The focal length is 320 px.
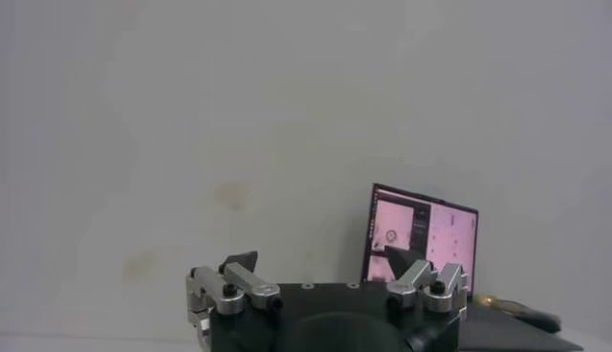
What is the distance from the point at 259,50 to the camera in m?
0.745

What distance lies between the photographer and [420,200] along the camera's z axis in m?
0.813

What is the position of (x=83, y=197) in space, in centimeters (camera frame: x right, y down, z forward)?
(-43.7, 3.4, 60.8)

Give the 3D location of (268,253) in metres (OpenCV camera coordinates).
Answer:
(-0.096, 0.173, 0.738)

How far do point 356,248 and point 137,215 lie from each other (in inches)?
20.38

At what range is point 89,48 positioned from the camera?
62.4 cm

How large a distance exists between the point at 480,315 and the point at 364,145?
1.590 ft

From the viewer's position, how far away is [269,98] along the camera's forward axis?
0.750 metres

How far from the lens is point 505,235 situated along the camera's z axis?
1.025 meters

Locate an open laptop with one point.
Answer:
(423, 236)

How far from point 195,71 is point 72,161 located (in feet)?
0.989

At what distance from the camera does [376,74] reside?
2.823 feet

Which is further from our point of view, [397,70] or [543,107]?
[543,107]

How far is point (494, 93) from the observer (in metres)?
1.012

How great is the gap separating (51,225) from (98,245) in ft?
0.284

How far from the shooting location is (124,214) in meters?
0.632

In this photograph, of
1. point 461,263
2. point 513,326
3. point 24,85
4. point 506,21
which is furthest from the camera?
point 506,21

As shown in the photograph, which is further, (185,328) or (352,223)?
(352,223)
